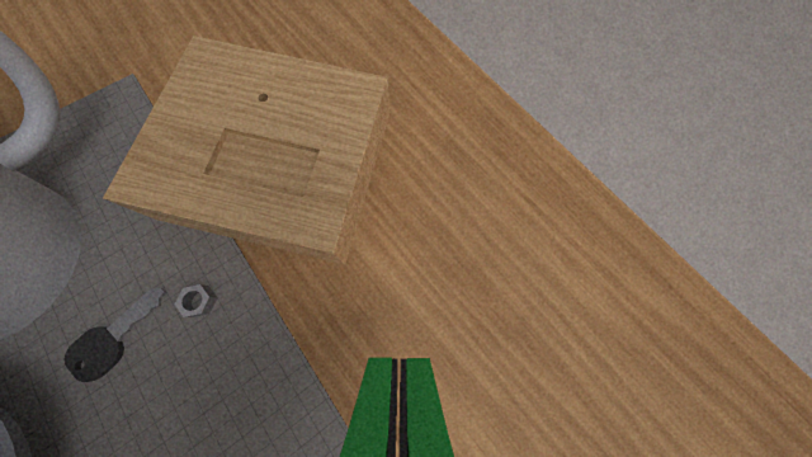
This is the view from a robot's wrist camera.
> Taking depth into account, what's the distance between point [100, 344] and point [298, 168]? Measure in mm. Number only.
114
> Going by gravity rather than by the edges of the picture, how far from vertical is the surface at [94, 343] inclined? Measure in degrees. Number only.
90
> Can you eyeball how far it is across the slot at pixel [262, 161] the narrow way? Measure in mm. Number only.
23
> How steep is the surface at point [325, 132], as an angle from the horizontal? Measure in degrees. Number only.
0
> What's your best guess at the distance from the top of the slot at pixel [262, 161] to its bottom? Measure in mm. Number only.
3
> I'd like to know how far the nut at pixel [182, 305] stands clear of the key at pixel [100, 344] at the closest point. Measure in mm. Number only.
10
